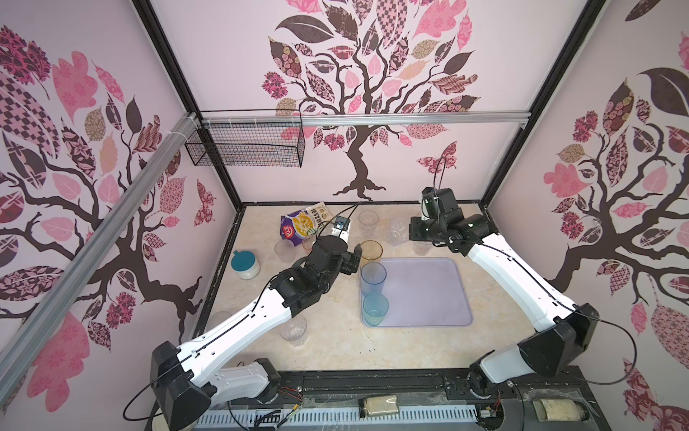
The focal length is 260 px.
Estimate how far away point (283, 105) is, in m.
0.917
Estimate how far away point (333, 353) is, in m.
0.825
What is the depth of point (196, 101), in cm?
88.3
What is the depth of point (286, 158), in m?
0.864
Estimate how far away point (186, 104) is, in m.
0.859
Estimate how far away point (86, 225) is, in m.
0.555
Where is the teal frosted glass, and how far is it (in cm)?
(375, 306), 88.8 cm
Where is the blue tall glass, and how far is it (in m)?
(373, 273), 0.901 m
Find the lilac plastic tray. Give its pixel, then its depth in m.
(427, 293), 0.925 m
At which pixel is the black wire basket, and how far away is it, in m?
(276, 143), 0.812 m
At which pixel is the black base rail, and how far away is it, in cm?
(294, 387), 76.1 cm
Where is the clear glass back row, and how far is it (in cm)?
(368, 219), 113.7 cm
